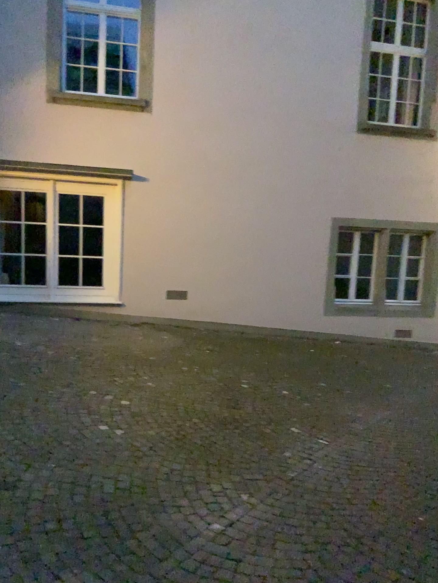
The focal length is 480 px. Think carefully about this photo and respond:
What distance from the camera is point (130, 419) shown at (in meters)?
3.75

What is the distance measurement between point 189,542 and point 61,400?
1.89m

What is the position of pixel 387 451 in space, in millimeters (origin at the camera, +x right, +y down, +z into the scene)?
(1303, 1275, 3721)

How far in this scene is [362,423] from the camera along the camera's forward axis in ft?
14.2

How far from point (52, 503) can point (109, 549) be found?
1.53ft

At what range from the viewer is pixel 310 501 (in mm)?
2889

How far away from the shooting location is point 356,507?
282cm

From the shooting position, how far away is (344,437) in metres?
3.97

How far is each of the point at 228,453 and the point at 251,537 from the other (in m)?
0.97

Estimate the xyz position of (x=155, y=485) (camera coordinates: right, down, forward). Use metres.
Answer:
(-0.37, 1.19, 2.88)

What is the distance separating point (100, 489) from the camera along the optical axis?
2.75 meters

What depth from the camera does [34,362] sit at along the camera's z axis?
4684 mm

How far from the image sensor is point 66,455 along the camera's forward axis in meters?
3.07

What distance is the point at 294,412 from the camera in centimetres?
447

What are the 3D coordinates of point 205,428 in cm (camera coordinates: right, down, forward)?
(-10, 113, 382)
